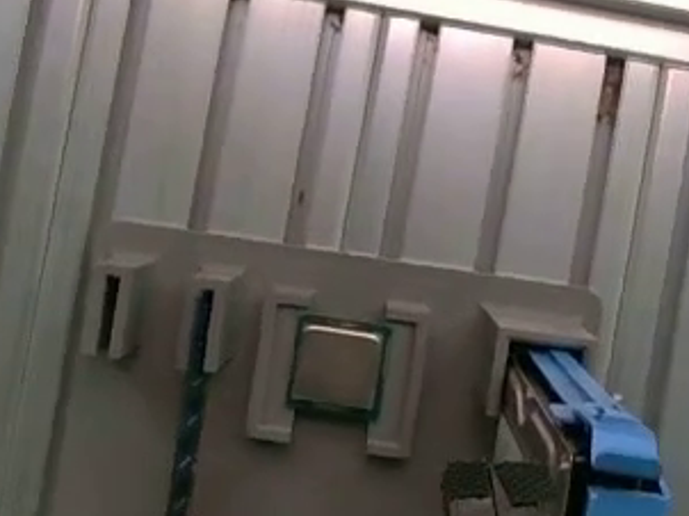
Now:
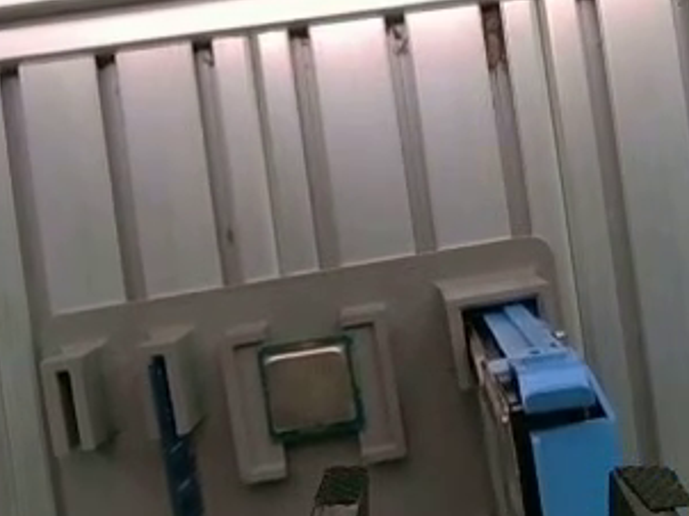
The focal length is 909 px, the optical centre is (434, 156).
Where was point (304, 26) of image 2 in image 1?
[437, 23]
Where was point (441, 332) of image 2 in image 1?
[478, 353]
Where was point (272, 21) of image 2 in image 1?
[409, 9]
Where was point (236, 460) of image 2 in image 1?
[246, 411]
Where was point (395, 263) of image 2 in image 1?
[451, 274]
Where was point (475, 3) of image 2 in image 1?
[603, 53]
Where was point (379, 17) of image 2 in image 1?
[510, 37]
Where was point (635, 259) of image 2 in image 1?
[676, 341]
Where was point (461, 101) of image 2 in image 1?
[562, 142]
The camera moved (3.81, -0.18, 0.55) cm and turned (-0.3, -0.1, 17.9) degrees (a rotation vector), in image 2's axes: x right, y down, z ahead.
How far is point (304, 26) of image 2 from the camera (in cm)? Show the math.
In image 1: (437, 23)
Lens distortion: small
With the camera's turn undone = (437, 23) rotated by (0.3, 0.1, -17.9) degrees = (397, 23)
Parallax in x = 397 − 304 = 93 px
Pixels from centre = 397 − 434 = -37 px
Depth = (focal length × move right − pixels from centre × move ahead) / parallax = (909 × 3.81 − (-37) × 0.55) / 93 = (3463.29 − (-20.35)) / 93 = 3483.64 / 93 = 37.5 cm
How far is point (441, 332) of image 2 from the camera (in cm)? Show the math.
In image 1: (478, 353)
Lens distortion: small
With the camera's turn undone = (478, 353) rotated by (0.3, 0.1, -17.9) degrees = (537, 325)
Parallax in x = 537 − 441 = 96 px
Pixels from centre = 537 − 434 = 103 px
Depth = (focal length × move right − pixels from centre × move ahead) / parallax = (909 × 3.81 − 103 × 0.55) / 96 = (3463.29 − 56.65) / 96 = 3406.64 / 96 = 35.5 cm
